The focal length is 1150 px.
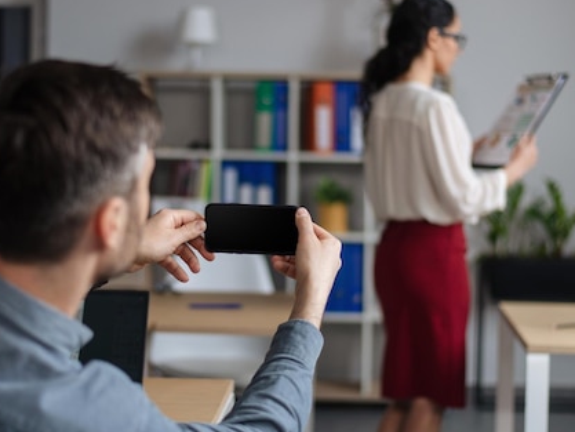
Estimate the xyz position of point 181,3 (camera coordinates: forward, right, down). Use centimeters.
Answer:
(581, -54, -108)

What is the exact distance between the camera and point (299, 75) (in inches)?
218

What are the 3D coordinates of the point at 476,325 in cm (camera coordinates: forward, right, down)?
(587, 96, 56)

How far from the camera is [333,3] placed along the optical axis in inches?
227

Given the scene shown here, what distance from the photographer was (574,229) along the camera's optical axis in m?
5.80

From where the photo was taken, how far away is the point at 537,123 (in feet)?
12.1

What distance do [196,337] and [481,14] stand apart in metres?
2.41

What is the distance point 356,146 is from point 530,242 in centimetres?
102

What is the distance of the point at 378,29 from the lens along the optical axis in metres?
5.69

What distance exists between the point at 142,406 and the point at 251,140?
483 centimetres

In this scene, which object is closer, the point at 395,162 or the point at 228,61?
the point at 395,162

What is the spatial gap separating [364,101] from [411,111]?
0.94ft

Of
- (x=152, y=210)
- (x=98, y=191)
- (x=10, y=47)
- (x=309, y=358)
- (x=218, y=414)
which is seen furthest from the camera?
(x=10, y=47)

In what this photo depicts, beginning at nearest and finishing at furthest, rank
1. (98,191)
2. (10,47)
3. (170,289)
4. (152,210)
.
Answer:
(98,191), (170,289), (152,210), (10,47)

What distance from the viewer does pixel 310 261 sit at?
4.80 ft

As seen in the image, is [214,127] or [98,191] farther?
[214,127]

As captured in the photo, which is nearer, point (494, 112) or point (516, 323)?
point (516, 323)

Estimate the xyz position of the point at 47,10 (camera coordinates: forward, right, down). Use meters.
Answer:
(5.93, -1.25, -1.07)

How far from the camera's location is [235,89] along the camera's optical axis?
19.3 ft

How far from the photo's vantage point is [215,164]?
5.66 m

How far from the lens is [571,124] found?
578 centimetres

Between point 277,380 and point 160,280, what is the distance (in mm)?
3364

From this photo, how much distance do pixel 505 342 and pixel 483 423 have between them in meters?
1.85
